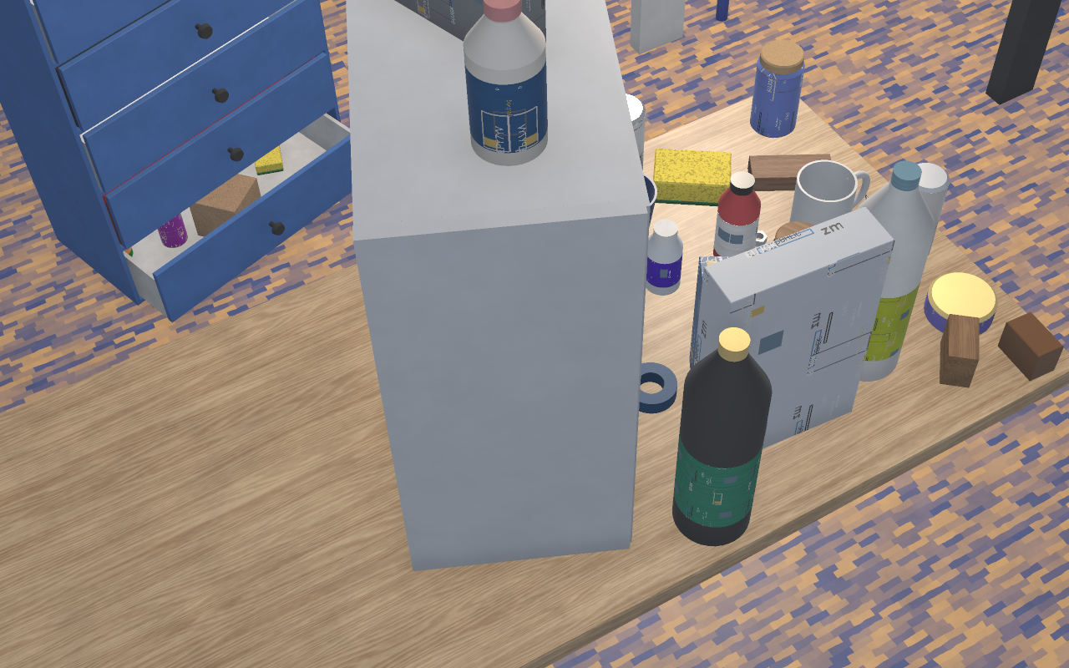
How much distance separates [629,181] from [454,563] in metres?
0.558

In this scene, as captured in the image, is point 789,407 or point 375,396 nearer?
point 789,407

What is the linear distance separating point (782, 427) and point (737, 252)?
27.6 cm

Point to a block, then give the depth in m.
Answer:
(1030, 346), 1.672 m

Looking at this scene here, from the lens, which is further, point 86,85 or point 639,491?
point 86,85

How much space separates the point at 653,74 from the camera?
317.3 cm

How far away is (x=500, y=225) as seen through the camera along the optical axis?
1.148m

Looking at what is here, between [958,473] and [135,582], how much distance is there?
4.937 ft

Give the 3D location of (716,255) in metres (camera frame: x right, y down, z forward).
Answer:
(0.237, -0.102, 1.826)

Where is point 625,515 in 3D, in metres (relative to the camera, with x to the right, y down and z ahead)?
(0.098, 0.195, 1.510)

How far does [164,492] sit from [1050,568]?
1.495 meters

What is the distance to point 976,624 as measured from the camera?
7.519 ft

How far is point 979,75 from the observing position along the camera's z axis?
3144mm

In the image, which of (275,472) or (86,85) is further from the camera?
(86,85)

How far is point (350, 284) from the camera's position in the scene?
182.4 cm

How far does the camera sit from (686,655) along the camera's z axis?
2269 mm

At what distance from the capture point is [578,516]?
1502 millimetres

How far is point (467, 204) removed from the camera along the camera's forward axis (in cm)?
116.5
